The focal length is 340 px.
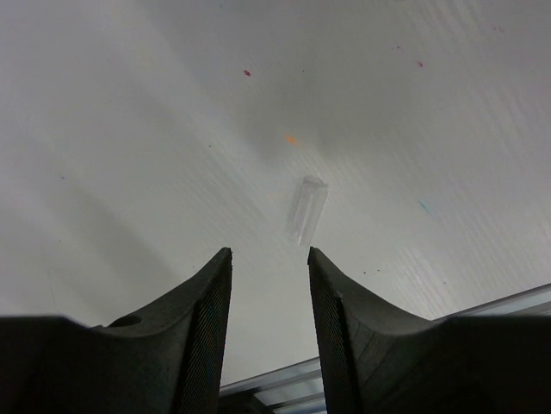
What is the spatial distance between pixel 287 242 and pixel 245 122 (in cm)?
8.2

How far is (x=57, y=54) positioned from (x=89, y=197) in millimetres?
90

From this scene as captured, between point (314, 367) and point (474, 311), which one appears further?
point (314, 367)

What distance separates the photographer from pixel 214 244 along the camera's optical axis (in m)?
0.232

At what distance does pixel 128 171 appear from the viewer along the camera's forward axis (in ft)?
0.696

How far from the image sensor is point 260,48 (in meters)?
0.162

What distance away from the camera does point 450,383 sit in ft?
0.120

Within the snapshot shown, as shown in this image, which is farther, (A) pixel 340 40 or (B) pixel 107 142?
(B) pixel 107 142

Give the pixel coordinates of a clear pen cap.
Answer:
(306, 210)

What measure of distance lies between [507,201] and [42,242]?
0.321 m

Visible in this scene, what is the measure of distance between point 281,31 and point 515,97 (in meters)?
0.113

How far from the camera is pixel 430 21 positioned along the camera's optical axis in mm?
145

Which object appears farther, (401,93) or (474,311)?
(474,311)

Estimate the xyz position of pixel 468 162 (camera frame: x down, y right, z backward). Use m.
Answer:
(-0.024, 0.102, -0.174)

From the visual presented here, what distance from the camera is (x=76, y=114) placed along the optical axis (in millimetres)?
197

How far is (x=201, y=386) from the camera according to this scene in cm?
8.3

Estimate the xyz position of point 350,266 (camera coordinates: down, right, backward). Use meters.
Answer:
(0.039, 0.051, -0.223)

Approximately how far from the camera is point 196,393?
0.078 metres
